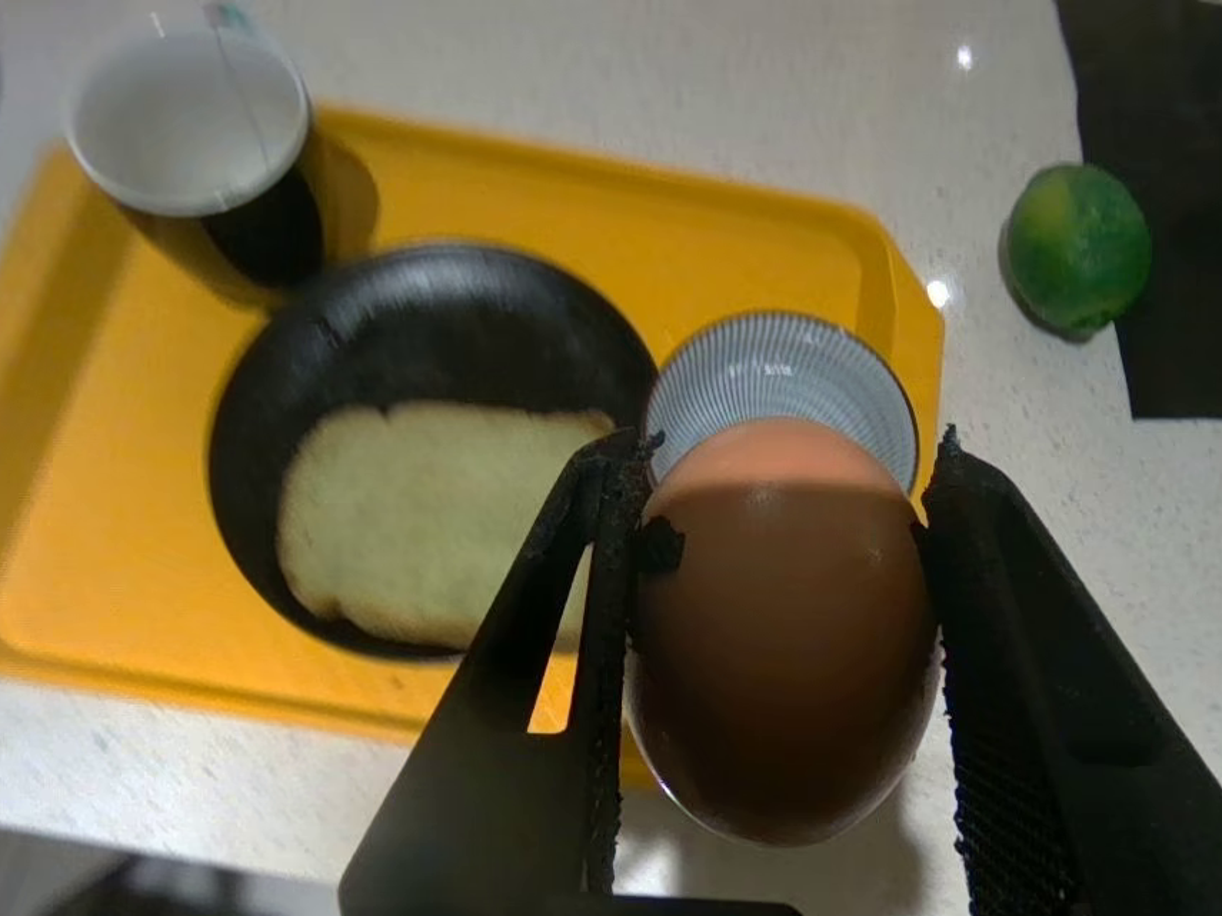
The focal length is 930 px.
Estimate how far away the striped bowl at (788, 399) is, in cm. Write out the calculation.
Real size ~ 10.9 cm
Edge pixels: (653, 393), (909, 405)
Size in pixels = sqrt((909 - 653)**2 + (405 - 393)**2) = 256 px
Distance from the camera = focal length * real size / size in pixels = 930 * 10.9 / 256 = 39.6 cm
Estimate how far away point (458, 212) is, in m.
0.47
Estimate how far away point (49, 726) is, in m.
0.38
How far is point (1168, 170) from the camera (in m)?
0.53
